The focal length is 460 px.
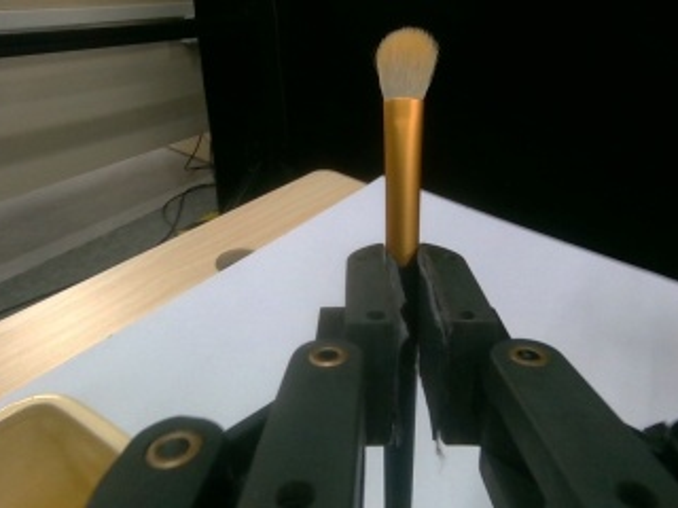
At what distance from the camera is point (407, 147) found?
0.08 meters

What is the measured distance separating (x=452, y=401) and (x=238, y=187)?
4.825 ft

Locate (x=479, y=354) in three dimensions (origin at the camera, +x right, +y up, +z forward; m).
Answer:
(0.024, -0.017, 0.076)

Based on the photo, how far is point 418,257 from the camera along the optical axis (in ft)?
0.32

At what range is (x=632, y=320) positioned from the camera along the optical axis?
0.41m

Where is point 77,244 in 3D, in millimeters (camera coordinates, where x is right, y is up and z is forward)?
(-867, 32, 1560)

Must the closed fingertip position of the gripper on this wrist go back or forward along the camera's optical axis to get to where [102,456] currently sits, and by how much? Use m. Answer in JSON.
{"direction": "forward", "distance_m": 0.064}

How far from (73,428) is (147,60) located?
154.3cm

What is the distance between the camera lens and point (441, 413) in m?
0.08

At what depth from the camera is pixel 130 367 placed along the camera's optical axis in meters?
0.33

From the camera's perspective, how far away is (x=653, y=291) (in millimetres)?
453

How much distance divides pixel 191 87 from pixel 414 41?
5.760 ft

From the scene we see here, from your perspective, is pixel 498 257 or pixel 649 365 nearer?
pixel 649 365

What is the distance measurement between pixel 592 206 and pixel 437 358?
957mm

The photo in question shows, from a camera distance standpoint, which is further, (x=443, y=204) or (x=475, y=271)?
(x=443, y=204)

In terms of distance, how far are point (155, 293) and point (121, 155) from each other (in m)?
1.28

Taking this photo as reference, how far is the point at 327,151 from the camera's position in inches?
54.48

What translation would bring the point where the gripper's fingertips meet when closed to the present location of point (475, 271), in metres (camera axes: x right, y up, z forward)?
(0.124, -0.011, 0.347)

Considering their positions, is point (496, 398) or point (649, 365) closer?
point (496, 398)

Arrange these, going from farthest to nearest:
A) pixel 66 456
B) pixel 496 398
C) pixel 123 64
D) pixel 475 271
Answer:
pixel 123 64, pixel 475 271, pixel 66 456, pixel 496 398

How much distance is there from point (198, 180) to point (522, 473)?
2051mm

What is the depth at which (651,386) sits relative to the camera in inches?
13.74

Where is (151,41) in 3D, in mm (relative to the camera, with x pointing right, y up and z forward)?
(-414, 472, 1032)

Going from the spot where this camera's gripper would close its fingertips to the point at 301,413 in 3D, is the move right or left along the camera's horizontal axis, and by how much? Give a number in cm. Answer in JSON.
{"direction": "left", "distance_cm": 1.9}

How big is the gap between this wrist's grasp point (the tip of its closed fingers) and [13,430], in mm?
159

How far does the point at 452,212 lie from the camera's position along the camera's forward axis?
55.5 centimetres

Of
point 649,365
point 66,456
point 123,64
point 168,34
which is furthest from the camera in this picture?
point 123,64
